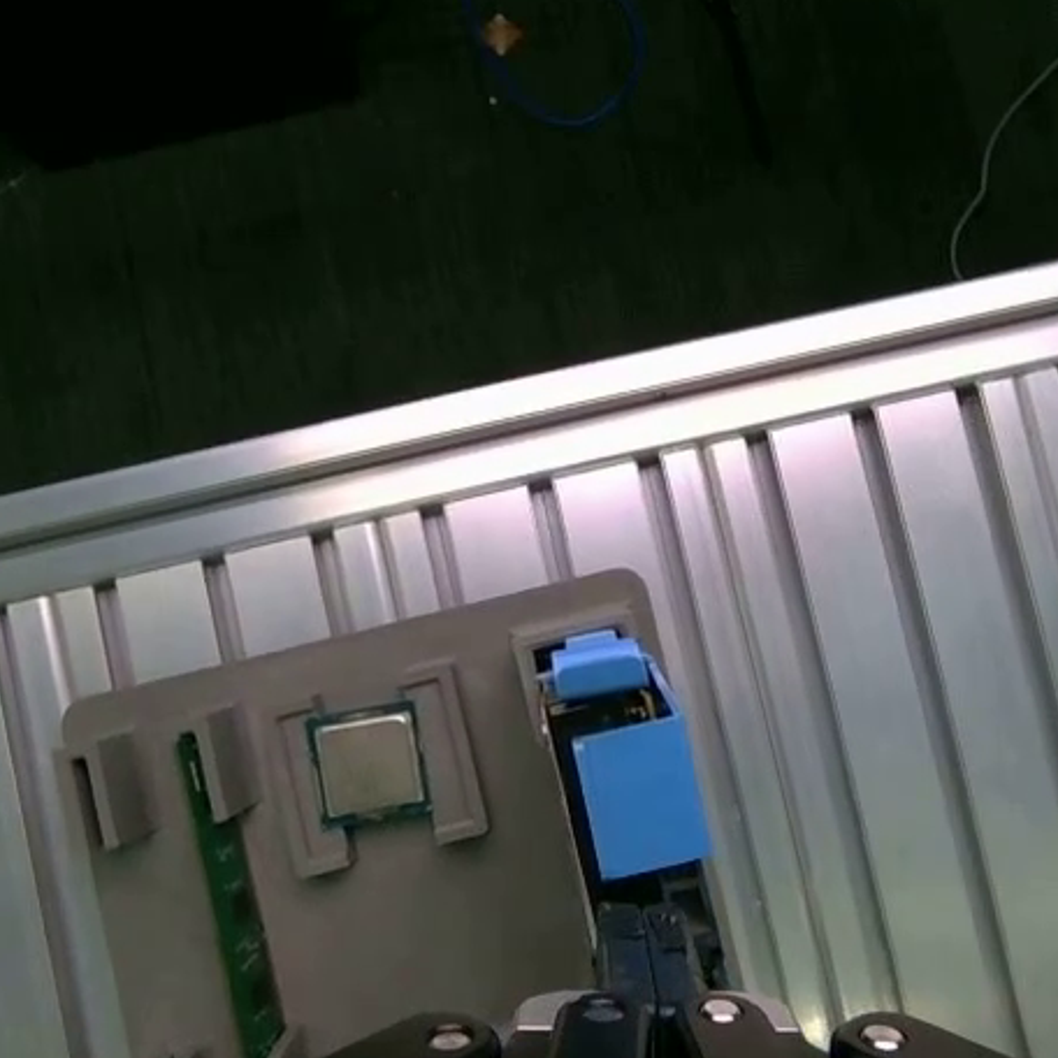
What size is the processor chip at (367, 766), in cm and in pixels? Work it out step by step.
Real span: about 3.6 cm
Endpoints: (359, 711), (376, 819)
Span in pixels = sqrt((376 - 359)^2 + (819 - 711)^2) = 109 px
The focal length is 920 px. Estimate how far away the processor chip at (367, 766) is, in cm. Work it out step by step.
Distance = focal length * real span / span in pixels = 920 * 3.6 / 109 = 30.4 cm
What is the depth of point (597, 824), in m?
0.164
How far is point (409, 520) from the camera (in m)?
0.326
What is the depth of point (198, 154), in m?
1.163
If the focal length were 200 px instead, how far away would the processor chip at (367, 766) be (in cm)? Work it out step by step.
Distance = focal length * real span / span in pixels = 200 * 3.6 / 109 = 6.6 cm
